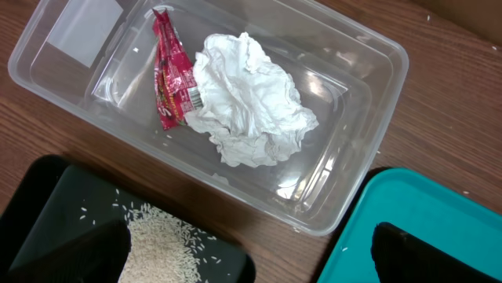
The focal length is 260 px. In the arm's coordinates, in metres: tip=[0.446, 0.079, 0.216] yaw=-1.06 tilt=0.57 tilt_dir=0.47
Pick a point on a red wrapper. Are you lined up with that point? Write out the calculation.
Red wrapper: pixel (176, 93)
Going straight down, the gripper lands at: (245, 198)
Gap right in the image ≈ -0.081 m
Gap up in the image ≈ 0.114 m
Image right, in the arm's axes = (cos(yaw), sin(yaw)) = (cos(-1.06), sin(-1.06)) = (0.489, -0.872)
Image up, in the arm's axes = (-sin(yaw), cos(yaw)) = (0.872, 0.489)
Move = gap right × image right + gap up × image up = -0.081 × (0.489, -0.872) + 0.114 × (0.872, 0.489) = (0.060, 0.126) m
New position = tip + move = (0.446, 0.079) + (0.060, 0.126) = (0.506, 0.205) m
Length of the move = √(0.060² + 0.126²) = 0.140 m
Lined up (within 0.02 m)? 0.140 ≥ 0.02, so no
